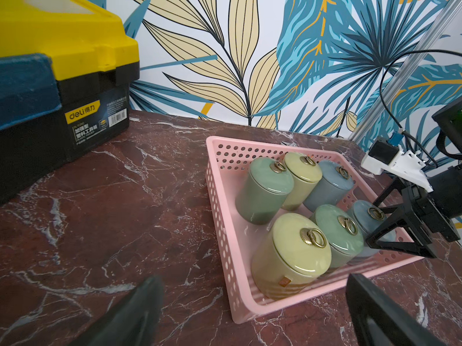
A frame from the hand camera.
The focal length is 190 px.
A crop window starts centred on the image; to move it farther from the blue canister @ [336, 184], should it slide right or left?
left
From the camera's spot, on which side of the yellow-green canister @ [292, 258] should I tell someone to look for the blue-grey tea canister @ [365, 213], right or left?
right
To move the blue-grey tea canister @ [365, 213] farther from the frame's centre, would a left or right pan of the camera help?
left
